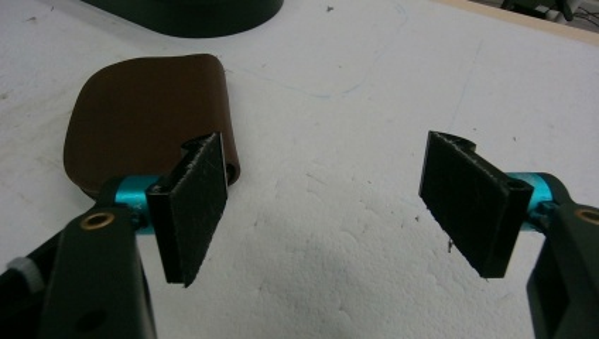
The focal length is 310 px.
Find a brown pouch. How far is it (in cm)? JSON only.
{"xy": [153, 102], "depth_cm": 17.5}
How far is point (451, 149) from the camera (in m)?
0.096
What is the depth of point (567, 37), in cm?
28.0
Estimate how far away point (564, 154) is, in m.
0.195
